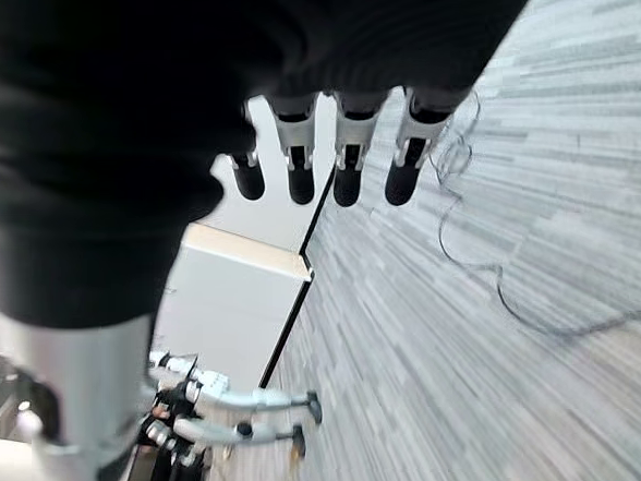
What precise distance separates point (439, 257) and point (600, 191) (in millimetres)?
419

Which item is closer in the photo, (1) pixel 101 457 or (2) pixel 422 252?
(1) pixel 101 457

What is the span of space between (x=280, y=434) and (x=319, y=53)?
165.2cm

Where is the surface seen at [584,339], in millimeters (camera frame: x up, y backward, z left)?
(-177, -636, -466)

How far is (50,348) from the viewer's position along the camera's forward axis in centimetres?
6.3

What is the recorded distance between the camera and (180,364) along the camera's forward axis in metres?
1.26

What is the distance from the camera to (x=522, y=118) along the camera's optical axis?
0.93 meters

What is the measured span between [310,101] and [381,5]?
0.214 feet

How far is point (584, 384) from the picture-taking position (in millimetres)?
610

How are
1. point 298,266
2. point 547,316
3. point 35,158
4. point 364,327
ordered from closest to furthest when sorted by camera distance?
point 35,158, point 547,316, point 364,327, point 298,266

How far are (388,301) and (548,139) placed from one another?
0.65 meters

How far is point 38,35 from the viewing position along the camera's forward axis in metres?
0.04

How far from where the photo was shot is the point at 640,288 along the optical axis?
1.929 feet

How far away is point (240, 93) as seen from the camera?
64 millimetres

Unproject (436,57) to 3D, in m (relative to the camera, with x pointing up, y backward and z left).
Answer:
(0.041, -0.082, -0.026)

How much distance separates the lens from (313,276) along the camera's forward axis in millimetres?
1975

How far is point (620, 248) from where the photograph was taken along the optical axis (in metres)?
0.63

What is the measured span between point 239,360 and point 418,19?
2.26 meters

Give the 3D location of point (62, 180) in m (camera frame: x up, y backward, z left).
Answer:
(0.009, -0.052, 0.040)

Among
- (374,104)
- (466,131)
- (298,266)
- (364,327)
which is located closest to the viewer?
(374,104)

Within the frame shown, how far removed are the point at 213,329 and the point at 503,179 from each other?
5.587ft

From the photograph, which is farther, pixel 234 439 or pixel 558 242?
pixel 234 439

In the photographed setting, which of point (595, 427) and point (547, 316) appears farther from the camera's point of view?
point (547, 316)
